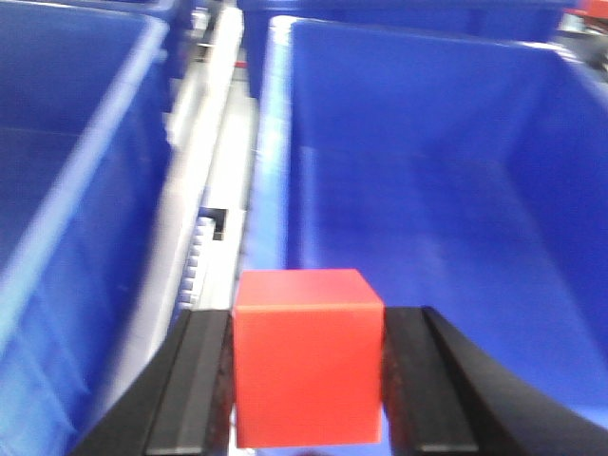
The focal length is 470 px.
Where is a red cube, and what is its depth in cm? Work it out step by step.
Position in the image: (309, 325)
Edge pixels: (235, 358), (380, 358)
Span in pixels = 380 - 235 = 145 px
True span ~ 3.2 cm
Distance from the camera = focal length * true span / span in pixels = 470 * 3.2 / 145 = 10.4 cm
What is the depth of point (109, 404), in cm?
35.0
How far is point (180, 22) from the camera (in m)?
0.638
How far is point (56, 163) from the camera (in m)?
0.549
